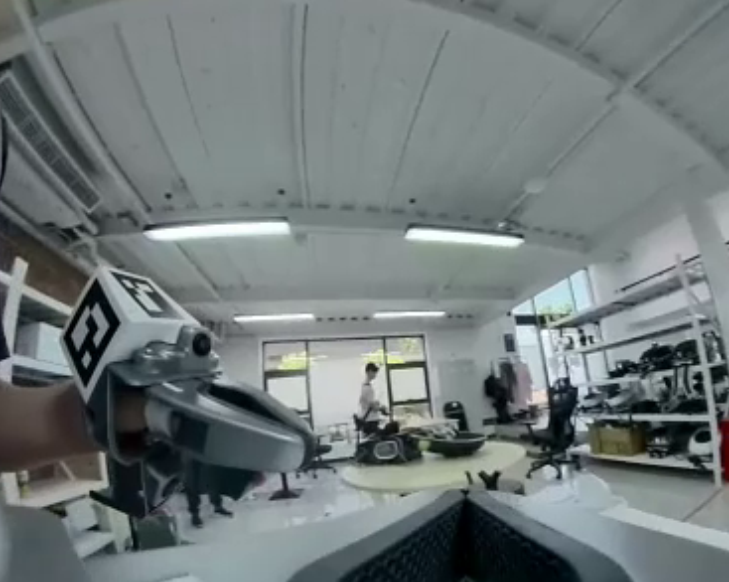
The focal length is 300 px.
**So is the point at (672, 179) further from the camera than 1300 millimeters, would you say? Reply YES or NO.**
YES

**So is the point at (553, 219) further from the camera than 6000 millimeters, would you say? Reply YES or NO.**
NO

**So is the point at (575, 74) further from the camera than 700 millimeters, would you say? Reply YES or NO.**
YES

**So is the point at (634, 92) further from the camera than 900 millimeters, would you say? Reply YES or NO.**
YES

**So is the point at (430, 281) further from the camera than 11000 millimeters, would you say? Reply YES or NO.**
NO

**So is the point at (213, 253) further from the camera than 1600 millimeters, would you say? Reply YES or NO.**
YES

